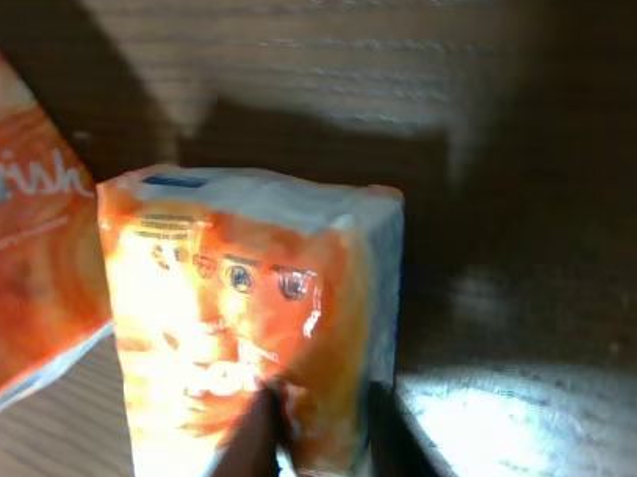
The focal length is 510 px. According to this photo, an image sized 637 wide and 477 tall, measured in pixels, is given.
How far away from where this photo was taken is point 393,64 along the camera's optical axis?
8.4 centimetres

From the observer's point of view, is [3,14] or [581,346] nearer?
[581,346]

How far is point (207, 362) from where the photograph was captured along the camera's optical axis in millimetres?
86

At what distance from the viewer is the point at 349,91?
0.088 metres

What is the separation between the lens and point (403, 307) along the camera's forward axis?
0.321 feet

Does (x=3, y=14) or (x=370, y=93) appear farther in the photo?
(x=3, y=14)

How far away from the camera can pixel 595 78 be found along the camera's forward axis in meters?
0.073

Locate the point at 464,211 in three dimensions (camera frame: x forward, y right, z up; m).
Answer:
(0.087, 0.025, 0.005)

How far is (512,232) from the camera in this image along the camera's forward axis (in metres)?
0.085

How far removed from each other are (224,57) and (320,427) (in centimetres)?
6.8

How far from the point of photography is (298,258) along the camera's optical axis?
0.073 m

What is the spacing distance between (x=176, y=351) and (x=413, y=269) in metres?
0.045

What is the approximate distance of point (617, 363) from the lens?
0.085 meters

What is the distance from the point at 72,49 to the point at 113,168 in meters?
0.027

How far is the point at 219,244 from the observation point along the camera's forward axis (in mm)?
77

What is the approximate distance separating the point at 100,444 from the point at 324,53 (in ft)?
0.447

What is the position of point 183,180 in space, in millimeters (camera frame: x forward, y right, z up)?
(90, -24, 10)

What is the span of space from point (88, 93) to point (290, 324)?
0.074m

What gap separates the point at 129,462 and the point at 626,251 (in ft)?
0.474

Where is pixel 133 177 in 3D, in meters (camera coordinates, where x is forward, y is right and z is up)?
(0.091, -0.033, 0.011)

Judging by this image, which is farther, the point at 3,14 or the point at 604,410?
the point at 3,14
